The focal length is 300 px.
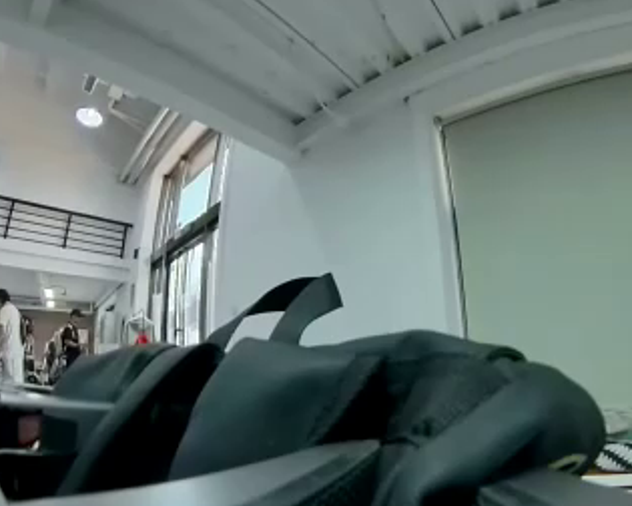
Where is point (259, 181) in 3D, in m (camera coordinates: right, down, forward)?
(-0.550, -0.687, 3.000)

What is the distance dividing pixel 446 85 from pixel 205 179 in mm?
3956

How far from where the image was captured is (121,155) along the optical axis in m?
6.182

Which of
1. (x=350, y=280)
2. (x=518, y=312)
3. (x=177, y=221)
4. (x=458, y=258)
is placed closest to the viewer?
(x=518, y=312)

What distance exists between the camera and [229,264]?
305.2cm

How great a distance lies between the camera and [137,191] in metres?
6.774

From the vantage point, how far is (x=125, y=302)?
5940 mm

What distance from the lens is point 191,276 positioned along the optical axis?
4.425 meters

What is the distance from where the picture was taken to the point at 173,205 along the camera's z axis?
570.6 cm

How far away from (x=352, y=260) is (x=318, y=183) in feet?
2.464

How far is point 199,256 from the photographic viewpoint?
14.259ft

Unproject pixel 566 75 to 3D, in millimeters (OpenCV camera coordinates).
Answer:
(1428, -1158, 1331)

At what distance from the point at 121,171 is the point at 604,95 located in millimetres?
7910

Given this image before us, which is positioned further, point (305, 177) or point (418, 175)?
point (305, 177)

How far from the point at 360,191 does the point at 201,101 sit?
4.060ft

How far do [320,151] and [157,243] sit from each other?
15.340 feet

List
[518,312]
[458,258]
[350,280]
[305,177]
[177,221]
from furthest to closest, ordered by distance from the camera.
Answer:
[177,221], [305,177], [350,280], [458,258], [518,312]

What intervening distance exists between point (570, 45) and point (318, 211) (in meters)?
2.039

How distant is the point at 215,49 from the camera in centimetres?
188.6

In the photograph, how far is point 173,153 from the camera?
585.3 cm

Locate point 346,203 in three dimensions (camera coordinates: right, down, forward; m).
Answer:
(0.204, -0.347, 2.136)

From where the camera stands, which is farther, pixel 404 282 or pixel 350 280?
pixel 350 280
